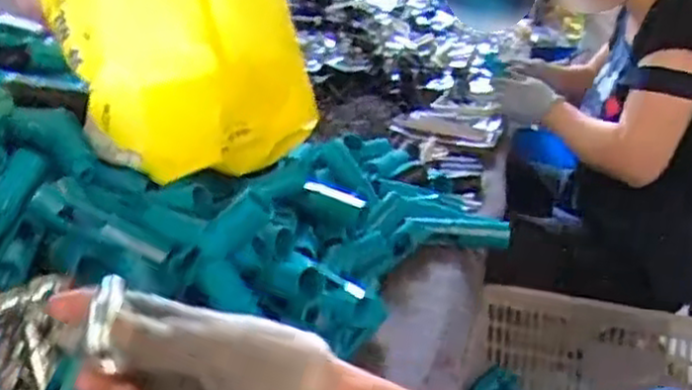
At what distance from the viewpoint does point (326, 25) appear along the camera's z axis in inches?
82.29

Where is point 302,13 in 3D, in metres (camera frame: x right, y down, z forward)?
(-0.120, -0.507, 2.067)

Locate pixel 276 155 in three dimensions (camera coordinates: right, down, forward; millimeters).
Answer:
(-73, -41, 788)

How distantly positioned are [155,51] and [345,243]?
0.854ft

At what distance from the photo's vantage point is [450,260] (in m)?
0.82

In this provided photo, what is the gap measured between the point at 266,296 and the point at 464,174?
562 mm

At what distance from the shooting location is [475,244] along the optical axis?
0.86 meters

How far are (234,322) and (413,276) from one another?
16.73 inches

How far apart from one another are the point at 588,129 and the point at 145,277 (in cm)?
91.6

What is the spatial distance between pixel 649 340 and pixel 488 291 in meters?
0.29

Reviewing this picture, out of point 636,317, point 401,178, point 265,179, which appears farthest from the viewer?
point 636,317

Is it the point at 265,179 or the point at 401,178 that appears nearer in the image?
the point at 265,179

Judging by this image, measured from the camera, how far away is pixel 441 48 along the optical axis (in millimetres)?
2077

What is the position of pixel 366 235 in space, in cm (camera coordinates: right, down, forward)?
(2.1, 4.2, 77.7)

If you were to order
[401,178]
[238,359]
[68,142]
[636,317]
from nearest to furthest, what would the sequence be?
[238,359]
[68,142]
[401,178]
[636,317]

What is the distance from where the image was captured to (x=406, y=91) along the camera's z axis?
1553mm

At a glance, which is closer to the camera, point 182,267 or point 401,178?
point 182,267

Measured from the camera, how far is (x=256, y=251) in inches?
24.16

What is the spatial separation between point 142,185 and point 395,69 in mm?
1311

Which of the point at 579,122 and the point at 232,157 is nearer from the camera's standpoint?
the point at 232,157

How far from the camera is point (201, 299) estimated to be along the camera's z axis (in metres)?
0.61

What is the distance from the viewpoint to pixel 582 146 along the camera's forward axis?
133.9 centimetres

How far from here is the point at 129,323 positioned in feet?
1.13
